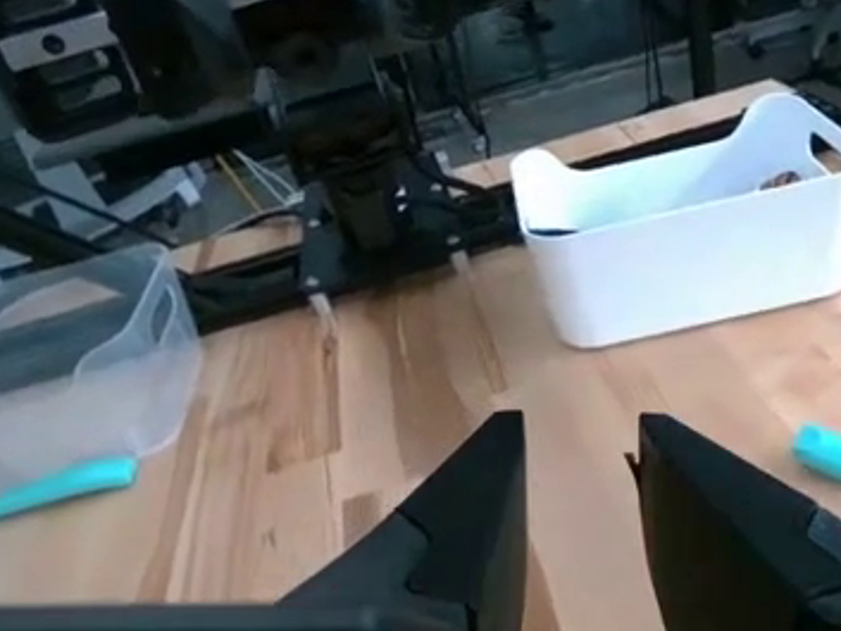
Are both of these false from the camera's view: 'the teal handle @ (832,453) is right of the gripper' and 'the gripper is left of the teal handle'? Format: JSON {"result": "no"}
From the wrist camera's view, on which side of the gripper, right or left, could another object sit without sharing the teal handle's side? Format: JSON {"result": "left"}
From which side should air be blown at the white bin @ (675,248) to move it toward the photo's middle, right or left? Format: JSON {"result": "right"}
